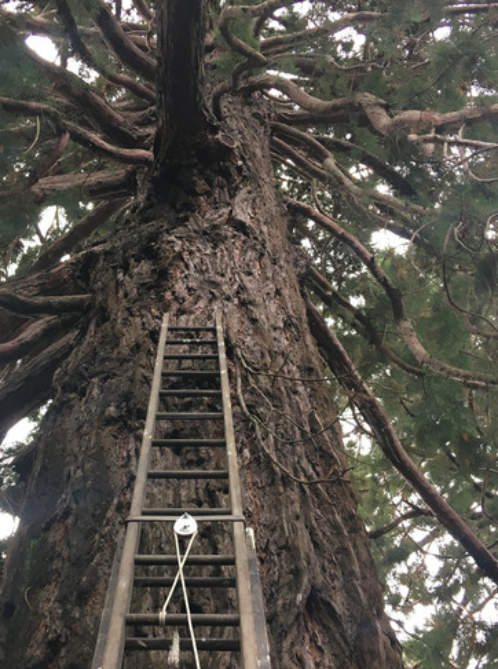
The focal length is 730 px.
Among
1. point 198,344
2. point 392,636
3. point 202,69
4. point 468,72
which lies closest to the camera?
point 392,636

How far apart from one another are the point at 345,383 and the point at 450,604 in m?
2.17

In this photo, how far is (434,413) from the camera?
162 inches

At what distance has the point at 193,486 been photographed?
77.0 inches

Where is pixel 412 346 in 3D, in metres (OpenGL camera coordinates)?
(0.83, -0.06, -3.83)

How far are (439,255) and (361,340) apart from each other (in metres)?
1.26

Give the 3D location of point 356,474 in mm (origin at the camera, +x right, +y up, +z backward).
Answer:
(809, -1057, -5596)

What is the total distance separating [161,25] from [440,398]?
7.76 ft

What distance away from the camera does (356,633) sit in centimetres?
184

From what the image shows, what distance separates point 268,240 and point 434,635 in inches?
112

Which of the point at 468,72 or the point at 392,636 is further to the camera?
the point at 468,72

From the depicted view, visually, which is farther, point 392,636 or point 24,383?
point 24,383

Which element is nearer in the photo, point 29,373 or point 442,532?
point 29,373

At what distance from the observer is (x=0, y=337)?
3.81 m

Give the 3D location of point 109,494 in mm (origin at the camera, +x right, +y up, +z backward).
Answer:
(-381, -437, -1963)

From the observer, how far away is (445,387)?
13.1ft

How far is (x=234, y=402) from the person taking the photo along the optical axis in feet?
7.64

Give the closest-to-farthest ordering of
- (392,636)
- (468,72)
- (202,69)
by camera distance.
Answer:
(392,636), (202,69), (468,72)

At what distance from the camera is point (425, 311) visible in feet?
16.7

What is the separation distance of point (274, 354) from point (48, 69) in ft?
6.39

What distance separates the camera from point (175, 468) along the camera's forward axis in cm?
202

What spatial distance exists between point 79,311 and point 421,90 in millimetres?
2337

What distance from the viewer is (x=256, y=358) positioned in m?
2.59
